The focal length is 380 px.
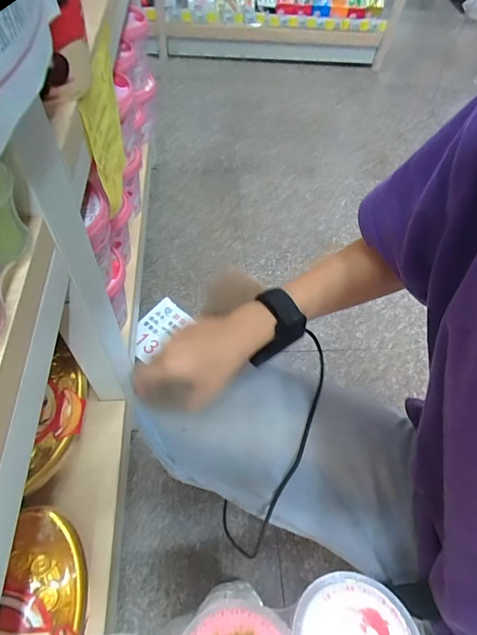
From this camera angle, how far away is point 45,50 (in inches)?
10.25

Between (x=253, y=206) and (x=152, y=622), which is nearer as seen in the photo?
(x=152, y=622)

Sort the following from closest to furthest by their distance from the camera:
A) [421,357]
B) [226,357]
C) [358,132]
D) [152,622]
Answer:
1. [226,357]
2. [152,622]
3. [421,357]
4. [358,132]

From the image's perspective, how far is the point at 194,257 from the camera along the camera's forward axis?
40.26 inches

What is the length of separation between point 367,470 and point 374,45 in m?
1.911

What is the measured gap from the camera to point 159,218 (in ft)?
3.585

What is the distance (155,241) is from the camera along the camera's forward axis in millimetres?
1054

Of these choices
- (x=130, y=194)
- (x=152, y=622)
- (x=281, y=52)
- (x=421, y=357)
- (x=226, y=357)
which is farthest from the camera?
(x=281, y=52)

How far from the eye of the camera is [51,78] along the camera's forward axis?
1.155 ft

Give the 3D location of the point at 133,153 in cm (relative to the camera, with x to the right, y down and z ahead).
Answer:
(-20.2, -31.5, 73.5)

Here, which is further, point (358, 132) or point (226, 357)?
point (358, 132)

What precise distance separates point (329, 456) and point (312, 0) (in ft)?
6.422

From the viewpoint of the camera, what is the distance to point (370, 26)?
5.328 ft

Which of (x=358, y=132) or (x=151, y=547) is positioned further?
(x=358, y=132)

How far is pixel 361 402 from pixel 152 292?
59.6 cm

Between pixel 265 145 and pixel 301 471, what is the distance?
1178 mm

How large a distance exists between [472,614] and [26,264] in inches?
14.08

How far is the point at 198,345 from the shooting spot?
1.245 feet

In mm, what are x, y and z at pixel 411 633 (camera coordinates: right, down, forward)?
(94, 172, 208)

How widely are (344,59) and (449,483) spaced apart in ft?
6.599

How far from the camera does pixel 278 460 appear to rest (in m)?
0.424

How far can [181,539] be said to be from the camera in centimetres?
63.6

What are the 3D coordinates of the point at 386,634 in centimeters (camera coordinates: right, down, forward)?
(8.1, 17.3, 20.8)
